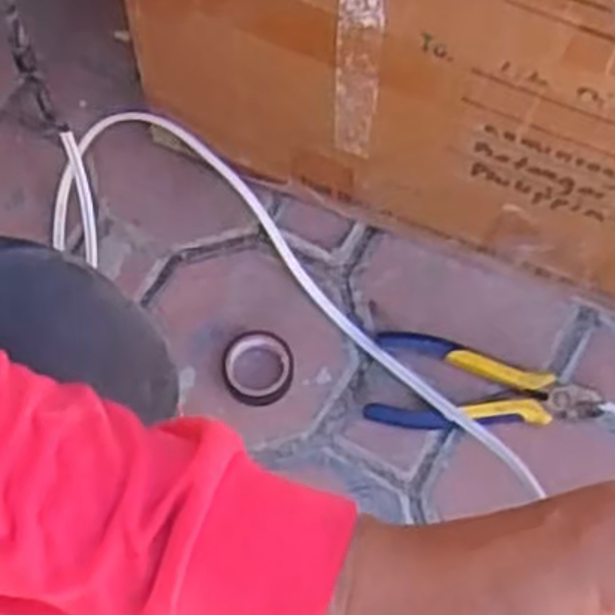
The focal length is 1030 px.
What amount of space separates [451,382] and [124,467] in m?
0.447

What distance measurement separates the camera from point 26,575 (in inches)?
11.89

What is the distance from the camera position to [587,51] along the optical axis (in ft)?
1.614

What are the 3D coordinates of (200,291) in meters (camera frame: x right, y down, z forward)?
(-0.078, -0.011, 0.745)

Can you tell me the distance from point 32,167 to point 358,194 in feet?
0.843

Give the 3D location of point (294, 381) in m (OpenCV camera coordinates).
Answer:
(-0.010, 0.052, 0.717)

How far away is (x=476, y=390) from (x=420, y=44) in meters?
0.268

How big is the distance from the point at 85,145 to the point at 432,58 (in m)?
0.315

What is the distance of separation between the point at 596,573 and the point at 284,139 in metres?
0.482

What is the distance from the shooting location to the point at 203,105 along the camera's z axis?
0.701m

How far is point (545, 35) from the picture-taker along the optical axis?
0.496 m

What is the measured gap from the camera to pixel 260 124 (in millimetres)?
688

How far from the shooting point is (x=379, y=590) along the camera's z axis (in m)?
0.279

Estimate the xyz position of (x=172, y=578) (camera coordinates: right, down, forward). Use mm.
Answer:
(-39, 78, 287)

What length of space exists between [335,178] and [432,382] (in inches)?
6.18

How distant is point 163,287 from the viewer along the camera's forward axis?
2.450 ft

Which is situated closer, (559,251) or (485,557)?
(485,557)

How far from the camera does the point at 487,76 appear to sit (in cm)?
53.8

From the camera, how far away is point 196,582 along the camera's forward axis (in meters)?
0.286
